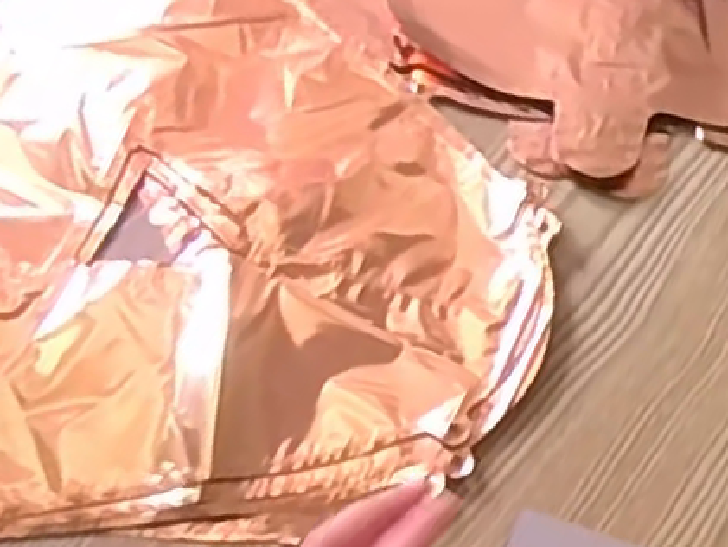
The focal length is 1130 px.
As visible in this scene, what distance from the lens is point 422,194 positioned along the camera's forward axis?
51.2 cm

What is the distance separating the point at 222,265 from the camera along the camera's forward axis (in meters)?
0.51

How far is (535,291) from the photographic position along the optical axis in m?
0.48

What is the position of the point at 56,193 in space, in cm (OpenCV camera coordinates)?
(-13.5, -3.5, 53.6)

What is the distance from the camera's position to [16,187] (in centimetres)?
53.4

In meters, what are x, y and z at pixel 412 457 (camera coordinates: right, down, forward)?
(0.021, 0.075, 0.455)

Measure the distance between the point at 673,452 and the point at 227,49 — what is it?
0.29 m

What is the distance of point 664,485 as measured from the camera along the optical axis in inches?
17.35

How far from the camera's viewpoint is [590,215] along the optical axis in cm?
50.4

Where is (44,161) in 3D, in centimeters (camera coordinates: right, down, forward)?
(-14.3, -4.9, 54.6)

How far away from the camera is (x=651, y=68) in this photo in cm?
53.2

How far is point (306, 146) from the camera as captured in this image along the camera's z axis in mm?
538

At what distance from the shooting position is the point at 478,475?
17.68 inches
